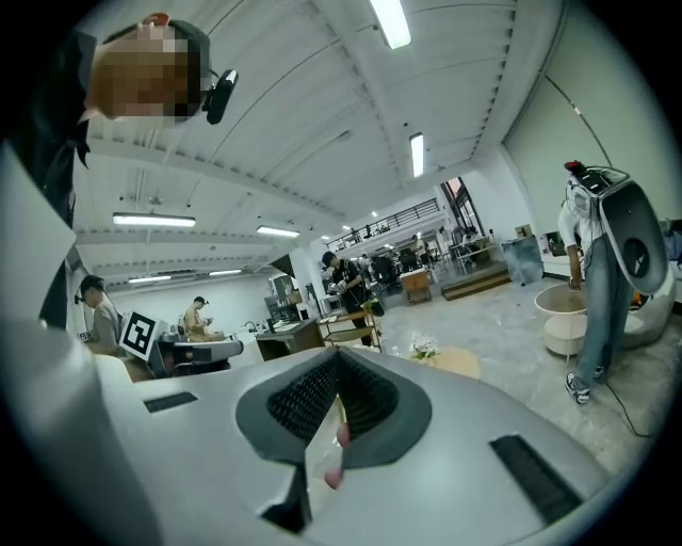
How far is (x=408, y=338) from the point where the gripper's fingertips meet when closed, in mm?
2458

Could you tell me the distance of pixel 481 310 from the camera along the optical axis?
75.34 inches

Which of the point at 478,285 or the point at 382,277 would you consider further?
the point at 382,277

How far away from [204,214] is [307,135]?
2093 millimetres

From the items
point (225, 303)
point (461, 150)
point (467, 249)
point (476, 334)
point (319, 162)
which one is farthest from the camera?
point (225, 303)

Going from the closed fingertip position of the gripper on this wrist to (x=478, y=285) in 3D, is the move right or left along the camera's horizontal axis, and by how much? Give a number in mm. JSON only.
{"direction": "right", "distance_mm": 2817}

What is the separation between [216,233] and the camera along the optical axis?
9.353 ft

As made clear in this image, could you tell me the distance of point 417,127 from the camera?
1.722 metres

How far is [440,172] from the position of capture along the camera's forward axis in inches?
120.99

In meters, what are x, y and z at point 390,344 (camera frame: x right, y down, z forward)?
(0.726, 1.107, 2.138)

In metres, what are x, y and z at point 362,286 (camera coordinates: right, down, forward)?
(0.295, 0.234, 2.074)

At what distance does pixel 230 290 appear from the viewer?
465.4 centimetres

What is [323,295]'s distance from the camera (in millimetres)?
4669

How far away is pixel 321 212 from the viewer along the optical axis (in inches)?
132.20

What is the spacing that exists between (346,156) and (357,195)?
131.7 cm

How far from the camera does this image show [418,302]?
360.5 centimetres

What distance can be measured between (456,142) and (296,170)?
2.886m

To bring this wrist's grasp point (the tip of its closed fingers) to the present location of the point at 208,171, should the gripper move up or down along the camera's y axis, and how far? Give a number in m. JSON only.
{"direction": "up", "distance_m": 1.149}

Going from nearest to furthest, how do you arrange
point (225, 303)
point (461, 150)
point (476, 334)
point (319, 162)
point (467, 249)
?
point (476, 334), point (319, 162), point (461, 150), point (467, 249), point (225, 303)

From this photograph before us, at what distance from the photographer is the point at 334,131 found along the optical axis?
160.4cm

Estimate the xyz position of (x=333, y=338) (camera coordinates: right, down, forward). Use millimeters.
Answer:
(-90, 876, 1909)

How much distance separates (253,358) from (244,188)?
2.627 metres

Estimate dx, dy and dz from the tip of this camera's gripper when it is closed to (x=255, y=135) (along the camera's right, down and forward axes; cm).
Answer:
(-89.9, -146.6, 120.1)

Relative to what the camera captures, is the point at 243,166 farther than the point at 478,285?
No

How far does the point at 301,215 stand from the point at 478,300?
3.962 metres

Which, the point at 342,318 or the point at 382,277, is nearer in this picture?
the point at 342,318

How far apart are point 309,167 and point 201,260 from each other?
159.46 inches
